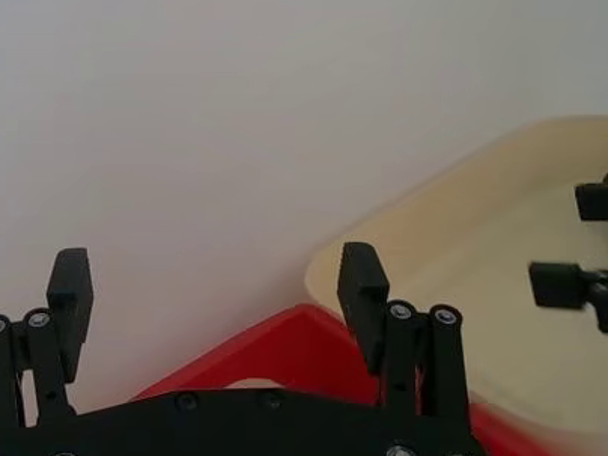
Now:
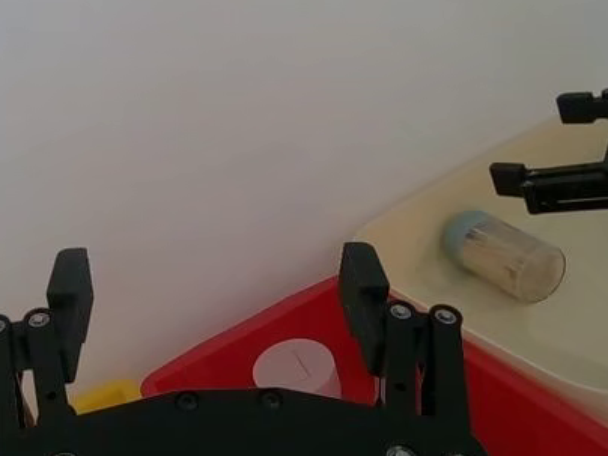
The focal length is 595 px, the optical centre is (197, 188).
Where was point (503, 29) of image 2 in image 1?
[445, 53]
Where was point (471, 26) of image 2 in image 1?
[414, 51]
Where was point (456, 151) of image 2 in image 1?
[405, 175]
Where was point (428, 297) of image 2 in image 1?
hidden
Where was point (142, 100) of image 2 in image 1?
[79, 135]
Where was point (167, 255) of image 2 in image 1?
[113, 294]
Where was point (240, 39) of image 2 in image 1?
[180, 70]
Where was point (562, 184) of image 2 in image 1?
moved
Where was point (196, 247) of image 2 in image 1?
[143, 285]
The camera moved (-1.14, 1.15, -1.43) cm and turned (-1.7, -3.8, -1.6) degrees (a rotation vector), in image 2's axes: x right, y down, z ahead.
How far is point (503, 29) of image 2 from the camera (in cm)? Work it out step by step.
Match in image 1: (445, 53)
Lens distortion: small
Without the rotation = (445, 53) rotated by (1.7, 3.8, 1.6) degrees = (499, 38)
Disparity in y = 38 − 29 = 9 px, too small to triangulate
Depth ≈ 47.4 cm
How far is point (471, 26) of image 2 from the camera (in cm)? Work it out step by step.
Match in image 1: (414, 51)
Lens distortion: small
Without the rotation = (414, 51) rotated by (1.7, 3.8, 1.6) degrees = (466, 35)
Disparity in y = 35 − 26 = 9 px, too small to triangulate
Depth ≈ 45.9 cm
